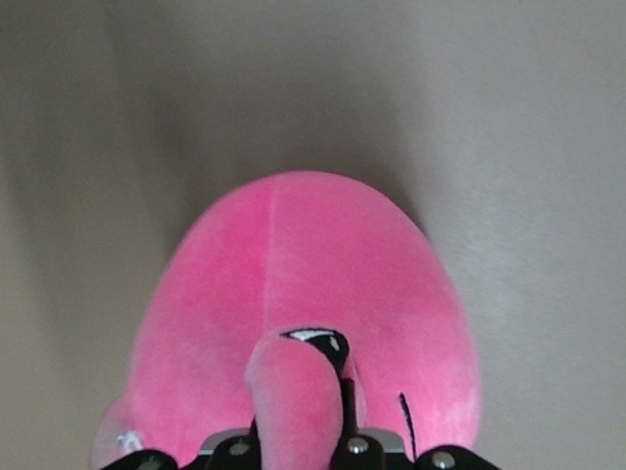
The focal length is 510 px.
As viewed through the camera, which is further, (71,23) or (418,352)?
(71,23)

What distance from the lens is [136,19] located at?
0.30 m

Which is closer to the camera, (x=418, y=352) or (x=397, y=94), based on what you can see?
(x=418, y=352)

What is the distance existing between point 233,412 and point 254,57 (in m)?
0.20

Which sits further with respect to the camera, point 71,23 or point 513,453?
point 71,23

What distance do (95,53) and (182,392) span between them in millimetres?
226

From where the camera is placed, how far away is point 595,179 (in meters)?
0.26

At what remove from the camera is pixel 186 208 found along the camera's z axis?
0.31m

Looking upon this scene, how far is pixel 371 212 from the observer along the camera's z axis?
0.20m

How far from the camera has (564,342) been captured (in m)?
0.28

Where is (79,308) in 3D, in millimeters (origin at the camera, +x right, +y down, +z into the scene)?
(-147, 46, 330)

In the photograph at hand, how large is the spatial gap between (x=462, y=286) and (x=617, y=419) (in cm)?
11.4

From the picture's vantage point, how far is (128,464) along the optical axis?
4.47 inches

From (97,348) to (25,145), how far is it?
13.4 centimetres

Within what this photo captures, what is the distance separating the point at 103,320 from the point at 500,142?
0.26 m

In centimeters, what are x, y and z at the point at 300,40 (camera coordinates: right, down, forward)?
(-0.7, -11.0, 28.5)

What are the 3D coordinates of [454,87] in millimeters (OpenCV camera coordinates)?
(77, -81, 272)

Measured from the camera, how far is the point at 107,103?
31.1cm

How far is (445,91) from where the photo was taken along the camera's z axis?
0.896 ft

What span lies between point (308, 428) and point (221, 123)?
219 mm

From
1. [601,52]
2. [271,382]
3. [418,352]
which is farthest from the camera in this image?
[601,52]

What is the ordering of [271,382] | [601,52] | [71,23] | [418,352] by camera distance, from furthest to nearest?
[71,23] → [601,52] → [418,352] → [271,382]

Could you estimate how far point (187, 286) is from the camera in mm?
198
